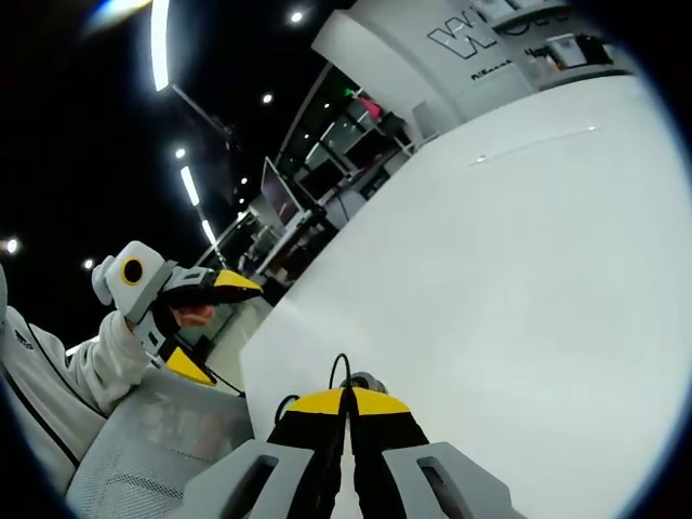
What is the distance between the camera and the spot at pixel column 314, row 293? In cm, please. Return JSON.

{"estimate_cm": 46.3}

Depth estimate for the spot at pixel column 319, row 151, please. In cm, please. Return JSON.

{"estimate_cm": 391.0}

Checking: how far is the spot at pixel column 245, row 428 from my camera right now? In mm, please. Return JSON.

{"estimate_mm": 268}

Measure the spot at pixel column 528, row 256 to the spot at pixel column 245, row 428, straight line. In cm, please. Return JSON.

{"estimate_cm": 41.5}

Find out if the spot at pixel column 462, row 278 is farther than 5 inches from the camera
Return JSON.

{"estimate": true}

